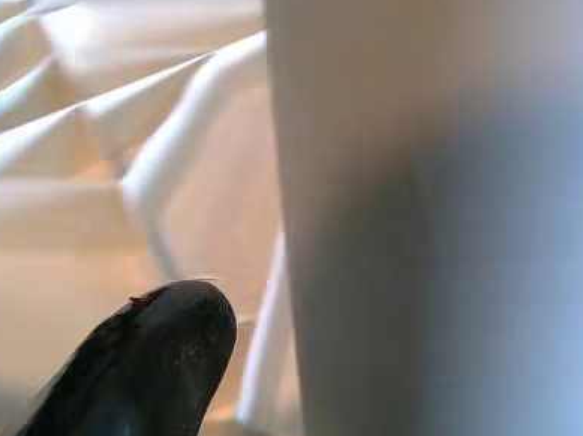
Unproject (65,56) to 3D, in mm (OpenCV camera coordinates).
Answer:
(-129, -93, 373)

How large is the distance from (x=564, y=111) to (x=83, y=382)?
0.055 meters

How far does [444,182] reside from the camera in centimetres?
4.2

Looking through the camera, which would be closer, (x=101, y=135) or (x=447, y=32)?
(x=447, y=32)

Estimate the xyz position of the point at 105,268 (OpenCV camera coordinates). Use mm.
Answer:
(-56, 16, 191)

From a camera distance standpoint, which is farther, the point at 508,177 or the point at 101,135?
the point at 101,135

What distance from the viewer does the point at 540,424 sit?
0.167 feet

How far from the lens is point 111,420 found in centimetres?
6.6

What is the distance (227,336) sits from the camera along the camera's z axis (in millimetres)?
95

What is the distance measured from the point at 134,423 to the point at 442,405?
36mm

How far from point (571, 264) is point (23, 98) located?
1.030 feet

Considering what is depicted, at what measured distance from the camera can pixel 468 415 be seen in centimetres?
5.1

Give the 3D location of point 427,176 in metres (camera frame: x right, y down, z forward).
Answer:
(0.010, -0.003, 0.043)

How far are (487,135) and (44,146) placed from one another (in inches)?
9.80

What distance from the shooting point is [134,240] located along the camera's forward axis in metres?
0.202

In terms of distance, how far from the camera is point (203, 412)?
85mm

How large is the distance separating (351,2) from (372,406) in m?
0.034

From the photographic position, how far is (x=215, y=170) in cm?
24.2

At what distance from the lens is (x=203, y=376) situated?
0.084m
